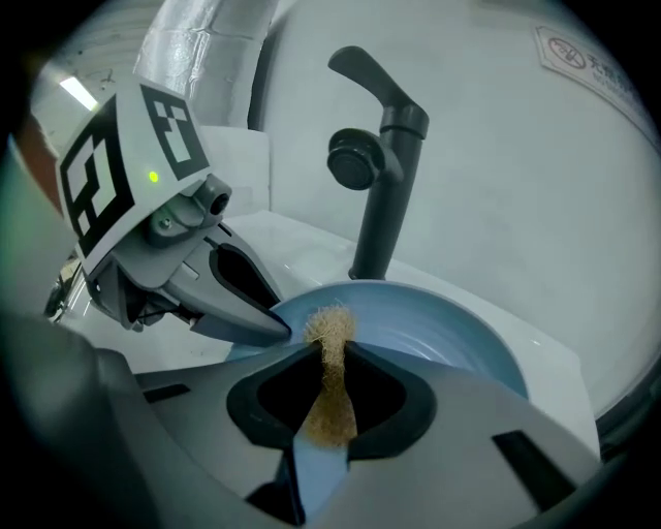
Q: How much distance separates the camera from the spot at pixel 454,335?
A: 92mm
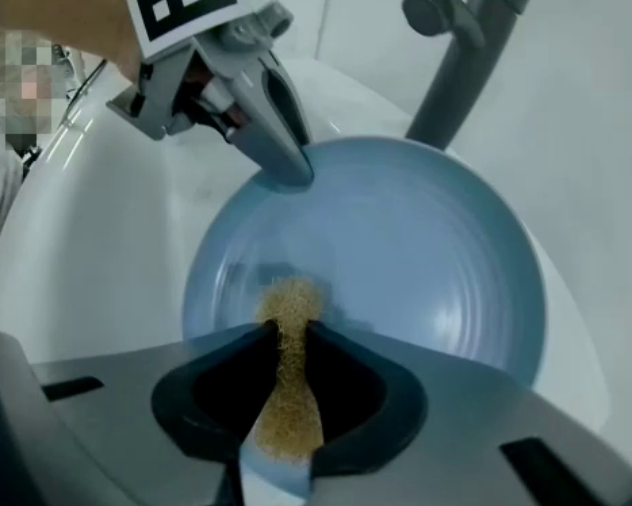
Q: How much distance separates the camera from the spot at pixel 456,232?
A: 126mm
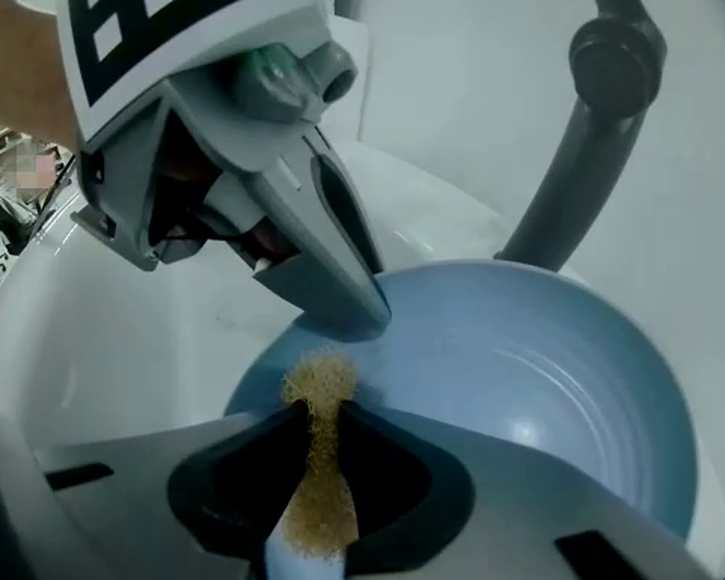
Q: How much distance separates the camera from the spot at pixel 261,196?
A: 65mm
